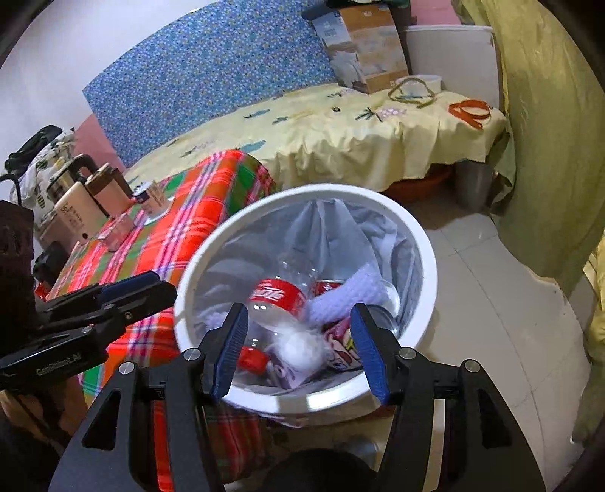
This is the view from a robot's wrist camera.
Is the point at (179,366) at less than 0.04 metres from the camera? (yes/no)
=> no
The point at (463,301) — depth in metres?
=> 0.586 metres
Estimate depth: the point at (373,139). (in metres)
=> 0.549 metres
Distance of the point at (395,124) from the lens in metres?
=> 0.542 metres
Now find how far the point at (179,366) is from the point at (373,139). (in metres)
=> 0.640 metres
